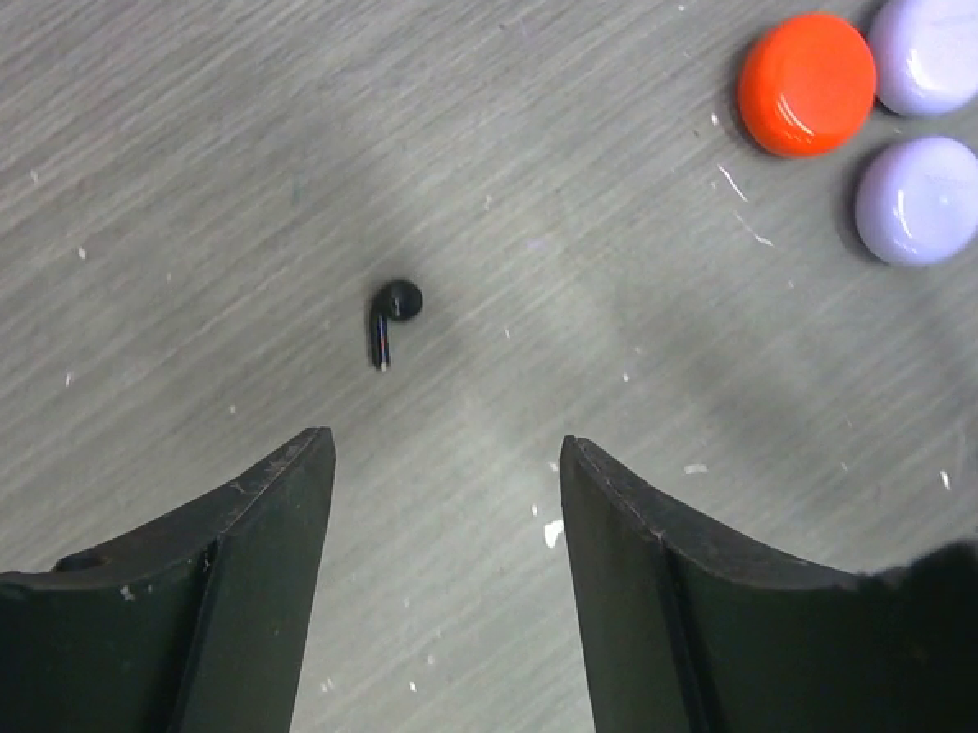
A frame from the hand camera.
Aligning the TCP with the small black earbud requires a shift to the left.
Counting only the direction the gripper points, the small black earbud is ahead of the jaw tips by 77 mm.
